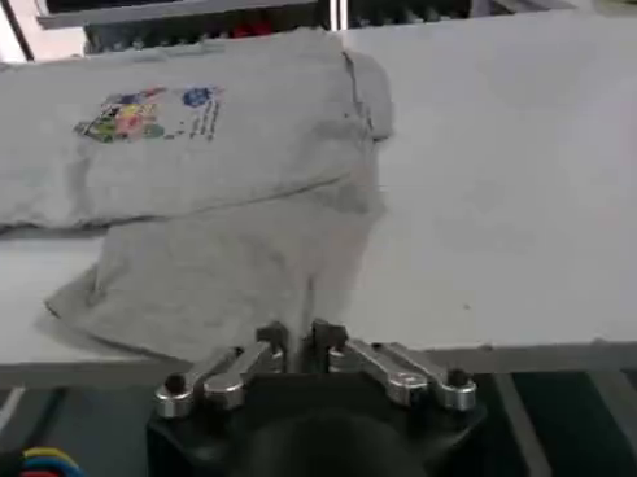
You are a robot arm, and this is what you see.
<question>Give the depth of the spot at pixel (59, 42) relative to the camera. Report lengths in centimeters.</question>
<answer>Somewhere near 188.9cm.</answer>
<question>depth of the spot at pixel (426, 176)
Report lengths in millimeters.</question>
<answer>Roughly 328mm.</answer>
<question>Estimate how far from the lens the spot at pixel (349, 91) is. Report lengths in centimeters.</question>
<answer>Its depth is about 44.9cm.</answer>
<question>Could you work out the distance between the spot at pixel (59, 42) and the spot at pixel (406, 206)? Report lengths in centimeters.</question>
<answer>It comes to 219.7cm.</answer>
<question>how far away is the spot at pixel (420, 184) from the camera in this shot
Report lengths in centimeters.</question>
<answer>It's roughly 32.1cm from the lens.</answer>
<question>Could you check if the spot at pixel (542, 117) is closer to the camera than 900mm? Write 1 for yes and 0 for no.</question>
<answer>1</answer>
